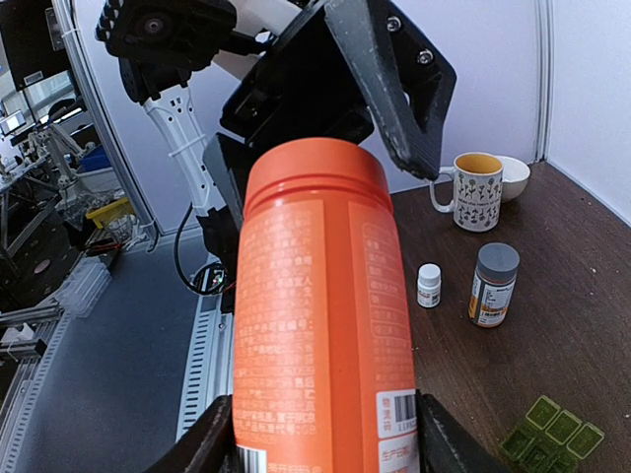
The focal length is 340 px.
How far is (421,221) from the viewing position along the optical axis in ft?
2.014

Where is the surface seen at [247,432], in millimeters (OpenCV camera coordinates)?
(-17, 45, 66)

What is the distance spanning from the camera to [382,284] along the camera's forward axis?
8.2 cm

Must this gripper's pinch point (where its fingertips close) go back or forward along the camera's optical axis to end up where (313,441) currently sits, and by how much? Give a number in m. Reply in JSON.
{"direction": "back", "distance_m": 0.032}

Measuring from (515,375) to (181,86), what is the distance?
58.3 cm

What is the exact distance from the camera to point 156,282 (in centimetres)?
61.7

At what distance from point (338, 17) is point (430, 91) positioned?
0.156 feet

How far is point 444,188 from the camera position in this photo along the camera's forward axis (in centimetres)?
69.1

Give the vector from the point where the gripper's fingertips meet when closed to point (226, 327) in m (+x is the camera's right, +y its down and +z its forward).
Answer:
(-0.147, 0.090, 0.398)

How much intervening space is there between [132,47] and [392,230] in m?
0.126

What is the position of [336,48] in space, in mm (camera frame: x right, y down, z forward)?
(7, -83, 135)

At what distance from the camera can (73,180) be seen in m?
1.052

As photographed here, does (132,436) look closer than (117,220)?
Yes

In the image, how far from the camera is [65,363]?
470mm

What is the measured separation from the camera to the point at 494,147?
74.6 cm

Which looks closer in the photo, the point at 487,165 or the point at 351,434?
the point at 351,434

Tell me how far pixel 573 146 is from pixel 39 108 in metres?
4.235

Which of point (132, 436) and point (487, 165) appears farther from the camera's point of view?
point (487, 165)

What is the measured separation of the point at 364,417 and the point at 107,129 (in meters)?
0.748

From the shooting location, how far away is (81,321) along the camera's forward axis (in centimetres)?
55.9

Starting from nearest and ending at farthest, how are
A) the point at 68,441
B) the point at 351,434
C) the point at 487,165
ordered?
the point at 351,434, the point at 68,441, the point at 487,165

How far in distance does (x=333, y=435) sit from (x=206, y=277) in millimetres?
584

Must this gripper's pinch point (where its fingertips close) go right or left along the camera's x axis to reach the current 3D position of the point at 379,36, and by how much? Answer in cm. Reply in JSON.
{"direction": "right", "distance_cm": 1.8}

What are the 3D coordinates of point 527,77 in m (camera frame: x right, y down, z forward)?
(0.505, -0.381, 0.644)

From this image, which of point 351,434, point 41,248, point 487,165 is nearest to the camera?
point 351,434

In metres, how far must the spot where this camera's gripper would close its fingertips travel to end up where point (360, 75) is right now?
0.106

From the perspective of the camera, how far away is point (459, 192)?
529mm
